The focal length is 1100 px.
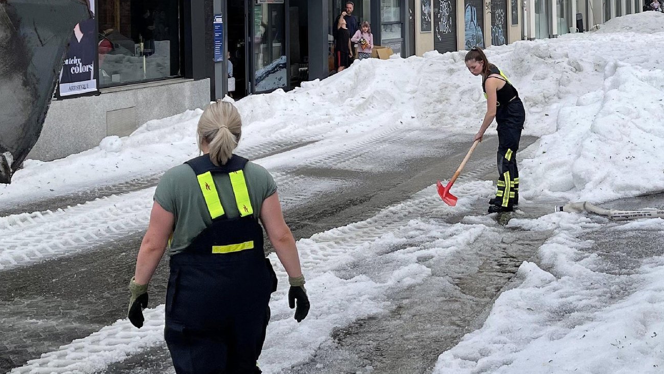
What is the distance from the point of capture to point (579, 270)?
825 centimetres

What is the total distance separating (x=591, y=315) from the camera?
22.9 feet

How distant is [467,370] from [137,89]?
12.4 meters

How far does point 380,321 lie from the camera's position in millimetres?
7270

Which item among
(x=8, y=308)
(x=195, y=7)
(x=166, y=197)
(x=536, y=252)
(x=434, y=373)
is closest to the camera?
(x=166, y=197)

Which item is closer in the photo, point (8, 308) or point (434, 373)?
point (434, 373)

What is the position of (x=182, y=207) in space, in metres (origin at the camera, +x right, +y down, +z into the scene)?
(-0.59, 0.08, 4.37)

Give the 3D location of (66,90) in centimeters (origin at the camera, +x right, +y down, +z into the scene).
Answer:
(-379, -138, 1566)

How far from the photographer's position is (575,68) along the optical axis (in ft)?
75.3

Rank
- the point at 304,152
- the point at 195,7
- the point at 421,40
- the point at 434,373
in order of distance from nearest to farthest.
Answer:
the point at 434,373 < the point at 304,152 < the point at 195,7 < the point at 421,40

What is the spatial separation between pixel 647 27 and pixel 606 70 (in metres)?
34.6

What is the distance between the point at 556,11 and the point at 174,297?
4833cm

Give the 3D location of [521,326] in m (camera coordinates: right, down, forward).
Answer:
(1.18, 0.87, 6.88)

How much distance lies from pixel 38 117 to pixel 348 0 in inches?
895

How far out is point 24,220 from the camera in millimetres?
10655

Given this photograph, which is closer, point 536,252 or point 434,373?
point 434,373

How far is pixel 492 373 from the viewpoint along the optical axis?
5.96 meters

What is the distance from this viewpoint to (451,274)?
8514 millimetres

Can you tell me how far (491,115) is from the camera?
35.9 ft

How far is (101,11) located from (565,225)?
943 cm

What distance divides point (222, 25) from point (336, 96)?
8.27 feet

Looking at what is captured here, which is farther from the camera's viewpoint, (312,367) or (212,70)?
(212,70)

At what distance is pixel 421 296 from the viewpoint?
25.9ft
